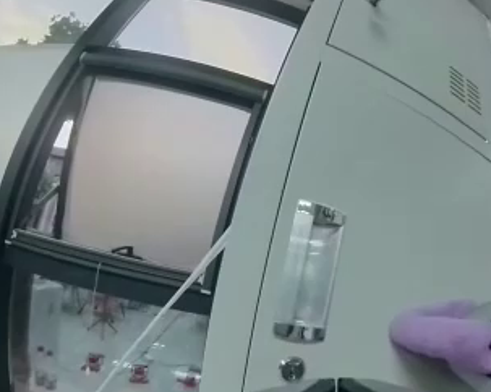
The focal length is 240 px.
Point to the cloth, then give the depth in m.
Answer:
(454, 335), 0.102 m

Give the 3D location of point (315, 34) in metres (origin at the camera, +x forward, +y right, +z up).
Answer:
(0.245, 0.062, 0.176)

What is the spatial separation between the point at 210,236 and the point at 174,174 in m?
0.297

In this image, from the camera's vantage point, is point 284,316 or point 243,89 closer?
point 284,316

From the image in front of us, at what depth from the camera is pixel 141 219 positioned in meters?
1.078

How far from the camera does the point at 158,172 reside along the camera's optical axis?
1093 mm

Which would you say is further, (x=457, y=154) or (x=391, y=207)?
(x=457, y=154)

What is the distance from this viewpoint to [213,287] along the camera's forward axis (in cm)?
81.5

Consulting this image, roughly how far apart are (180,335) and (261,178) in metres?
1.358

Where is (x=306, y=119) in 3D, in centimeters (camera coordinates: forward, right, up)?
(21.1, 5.0, 6.8)

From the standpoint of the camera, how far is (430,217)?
192 mm

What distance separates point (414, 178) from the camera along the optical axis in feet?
0.668

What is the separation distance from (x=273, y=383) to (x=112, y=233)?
110.9 cm

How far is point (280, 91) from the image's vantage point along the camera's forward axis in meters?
0.217

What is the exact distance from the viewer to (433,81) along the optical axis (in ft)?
0.819

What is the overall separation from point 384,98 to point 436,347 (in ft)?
0.803

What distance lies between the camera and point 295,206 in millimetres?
187

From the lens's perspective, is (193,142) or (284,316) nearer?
(284,316)

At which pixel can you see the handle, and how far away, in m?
(310, 269), 0.173 m
